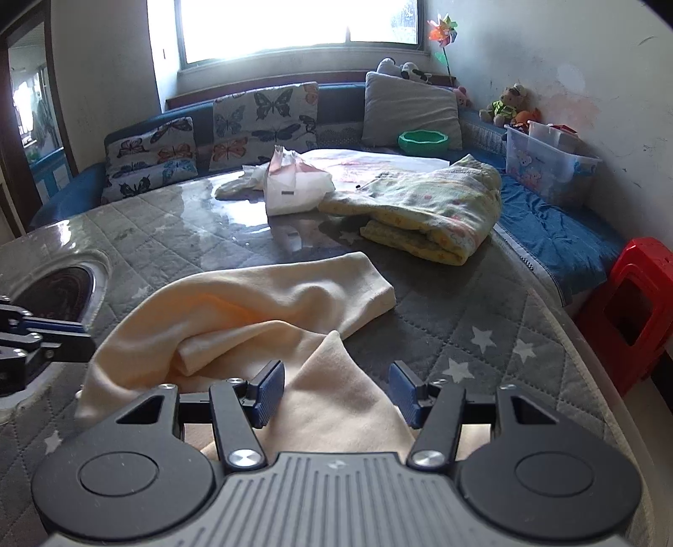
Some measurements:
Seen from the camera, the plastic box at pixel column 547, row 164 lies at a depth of 101.9 cm.
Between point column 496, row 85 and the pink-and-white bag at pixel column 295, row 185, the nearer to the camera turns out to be the pink-and-white bag at pixel column 295, row 185.
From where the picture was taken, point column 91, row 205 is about 130.9 cm away.
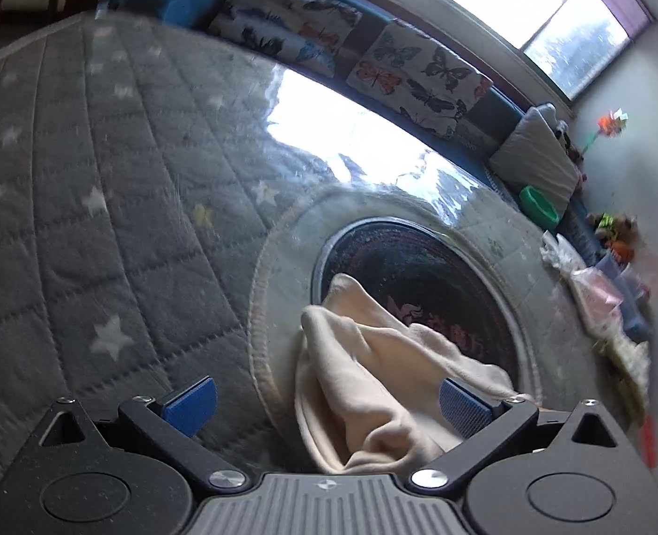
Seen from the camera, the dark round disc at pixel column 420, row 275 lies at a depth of 31.4 cm.
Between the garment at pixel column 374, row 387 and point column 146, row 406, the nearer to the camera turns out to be point column 146, row 406.
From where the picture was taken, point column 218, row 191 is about 25.2 cm away.
